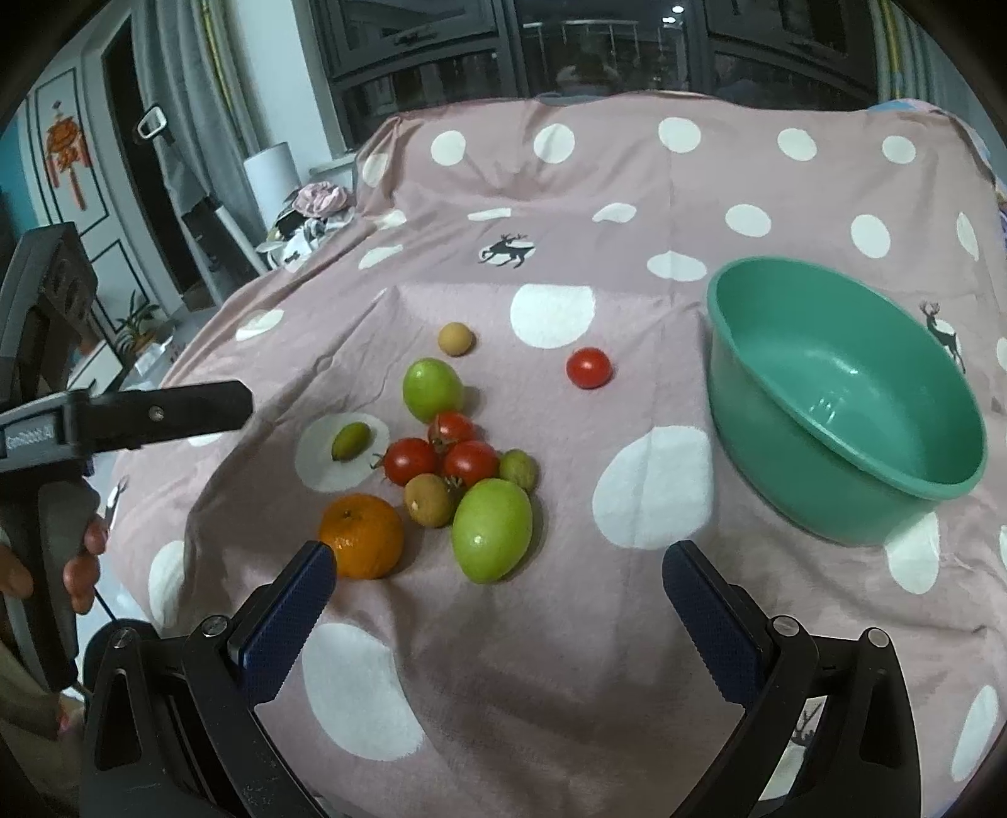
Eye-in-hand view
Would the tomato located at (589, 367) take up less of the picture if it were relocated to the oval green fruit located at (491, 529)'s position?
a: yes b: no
b
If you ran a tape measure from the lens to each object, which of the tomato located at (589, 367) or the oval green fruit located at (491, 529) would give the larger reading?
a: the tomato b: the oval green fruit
a
